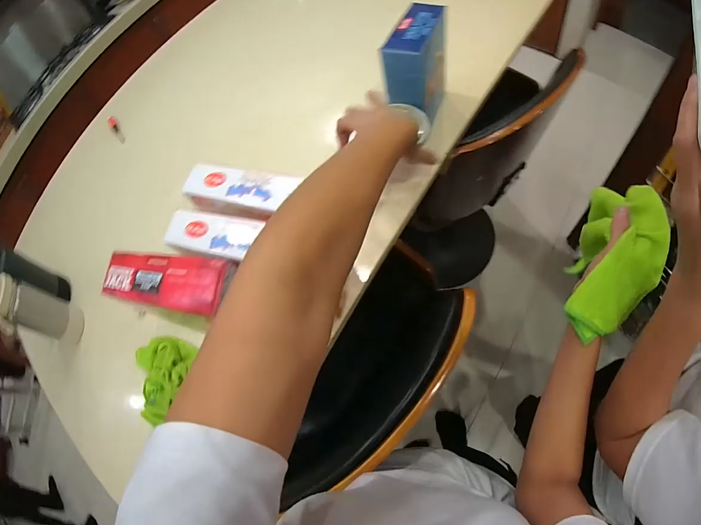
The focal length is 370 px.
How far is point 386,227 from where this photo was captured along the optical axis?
1.680 ft

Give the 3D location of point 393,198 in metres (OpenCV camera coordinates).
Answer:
(0.061, -0.092, 0.522)

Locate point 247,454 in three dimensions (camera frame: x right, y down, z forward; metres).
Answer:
(-0.049, 0.084, 0.144)

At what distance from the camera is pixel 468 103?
0.581 m

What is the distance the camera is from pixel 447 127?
0.559 meters

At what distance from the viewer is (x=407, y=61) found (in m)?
0.415

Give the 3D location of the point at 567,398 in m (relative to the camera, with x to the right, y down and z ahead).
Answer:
(0.210, 0.138, 0.301)

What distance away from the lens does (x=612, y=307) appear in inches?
10.77

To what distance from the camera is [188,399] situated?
163mm

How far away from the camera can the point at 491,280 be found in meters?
1.316

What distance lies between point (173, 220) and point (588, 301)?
16.53 inches

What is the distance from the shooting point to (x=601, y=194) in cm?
36.5

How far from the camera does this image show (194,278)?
11.73 inches
